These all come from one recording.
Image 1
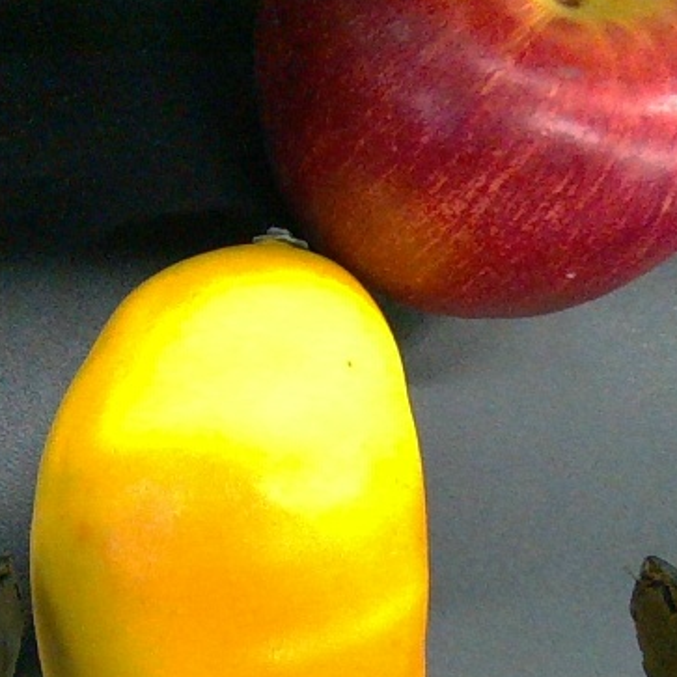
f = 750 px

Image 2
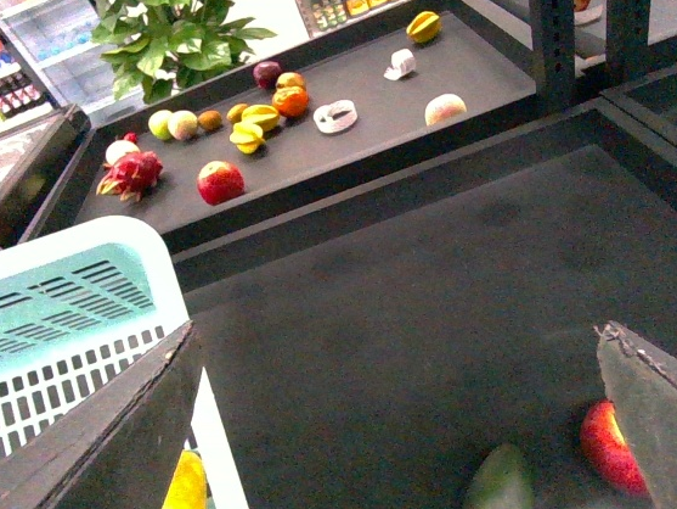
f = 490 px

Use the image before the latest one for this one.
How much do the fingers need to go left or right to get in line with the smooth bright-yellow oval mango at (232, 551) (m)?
Left: 0.010 m

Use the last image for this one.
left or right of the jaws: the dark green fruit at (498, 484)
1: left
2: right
2

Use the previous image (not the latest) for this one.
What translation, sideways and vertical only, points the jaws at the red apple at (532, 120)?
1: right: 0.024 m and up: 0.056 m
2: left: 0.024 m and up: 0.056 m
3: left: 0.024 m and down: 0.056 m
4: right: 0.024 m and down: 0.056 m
1

